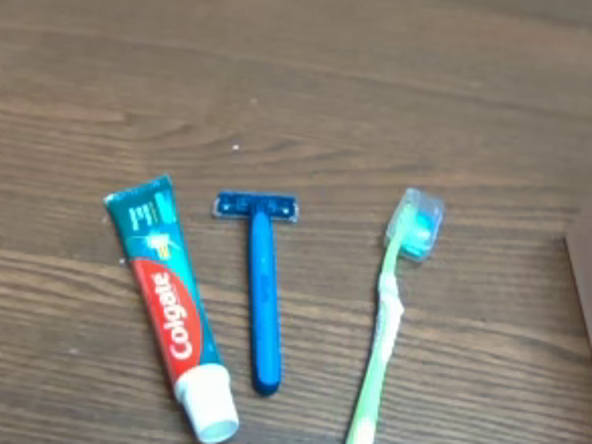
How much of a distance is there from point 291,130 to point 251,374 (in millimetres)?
180

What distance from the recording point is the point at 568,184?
1.345ft

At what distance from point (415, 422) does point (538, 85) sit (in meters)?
0.32

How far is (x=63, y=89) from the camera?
0.39m

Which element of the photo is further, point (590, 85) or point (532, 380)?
point (590, 85)

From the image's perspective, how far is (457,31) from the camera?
1.782ft

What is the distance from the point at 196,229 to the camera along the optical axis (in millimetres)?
325

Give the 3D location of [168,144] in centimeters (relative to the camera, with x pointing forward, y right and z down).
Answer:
(37.1, -7.2, -4.4)

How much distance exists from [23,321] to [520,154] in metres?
0.31

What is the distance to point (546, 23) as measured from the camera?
0.59 metres

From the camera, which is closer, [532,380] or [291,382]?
[291,382]

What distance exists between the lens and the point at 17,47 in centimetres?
41.9

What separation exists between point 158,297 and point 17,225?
90 millimetres

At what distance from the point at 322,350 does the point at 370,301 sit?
1.56 inches

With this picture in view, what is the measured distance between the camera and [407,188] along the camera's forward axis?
37.9cm

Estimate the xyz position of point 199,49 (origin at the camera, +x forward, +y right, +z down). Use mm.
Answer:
(453, -67, -119)

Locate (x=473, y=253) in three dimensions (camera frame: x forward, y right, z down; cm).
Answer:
(34.7, 9.2, 1.7)

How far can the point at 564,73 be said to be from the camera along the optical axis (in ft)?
1.70

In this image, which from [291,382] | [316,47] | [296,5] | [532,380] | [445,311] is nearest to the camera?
[291,382]

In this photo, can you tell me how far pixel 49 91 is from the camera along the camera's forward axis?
1.271 feet

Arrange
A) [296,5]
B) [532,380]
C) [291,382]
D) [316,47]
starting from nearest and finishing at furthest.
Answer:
[291,382]
[532,380]
[316,47]
[296,5]

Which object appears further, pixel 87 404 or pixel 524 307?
pixel 524 307

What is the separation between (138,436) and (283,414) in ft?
0.19
